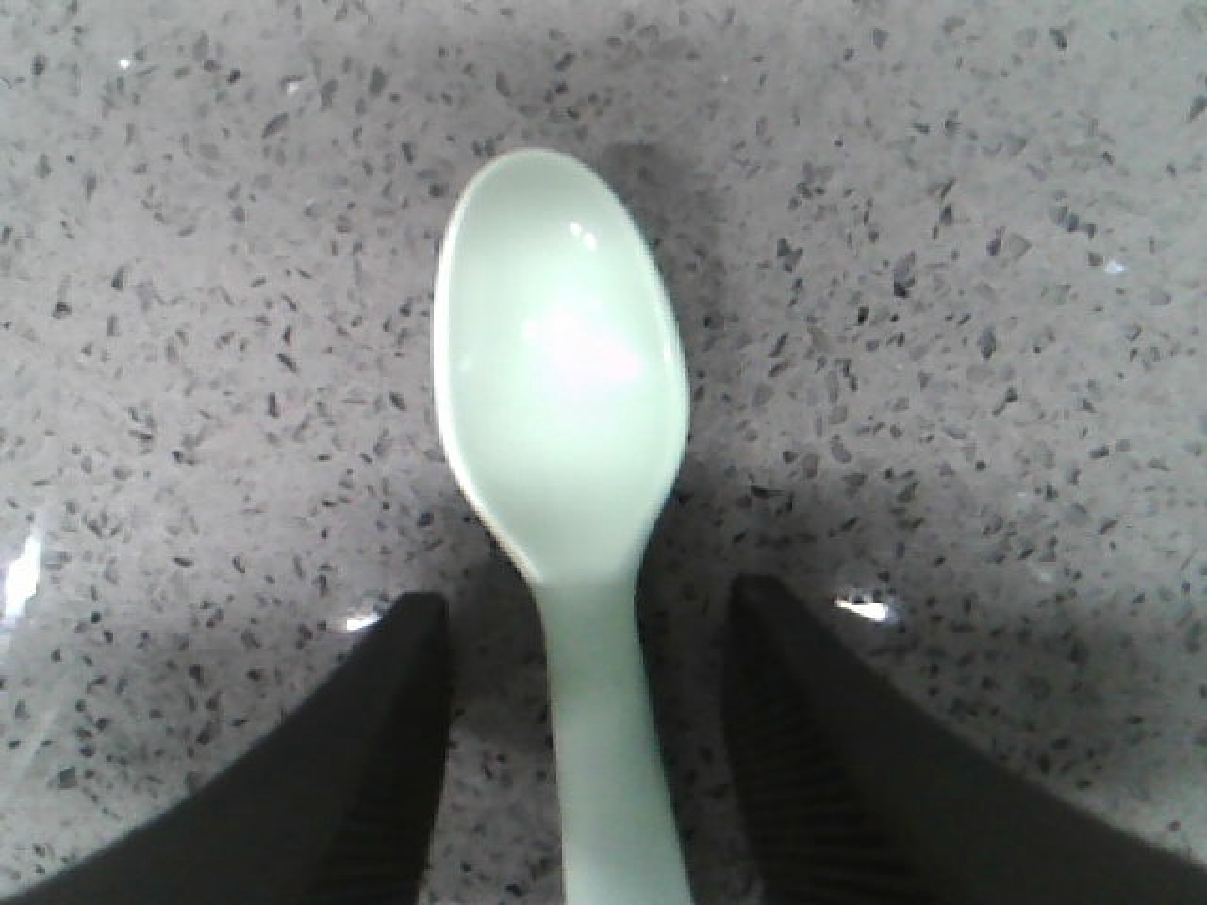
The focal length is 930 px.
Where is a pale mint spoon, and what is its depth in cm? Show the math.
Position in the image: (555, 338)
Edge pixels: (560, 155), (562, 860)
Size in the image = √((562 - 560)² + (860 - 155)²) = 705 px
Physical size ≈ 9.6 cm
Distance = focal length × physical size / size in the image = 930 × 9.6 / 705 = 12.7 cm
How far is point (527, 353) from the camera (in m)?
0.122
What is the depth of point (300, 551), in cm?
13.3
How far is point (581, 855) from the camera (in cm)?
12.2
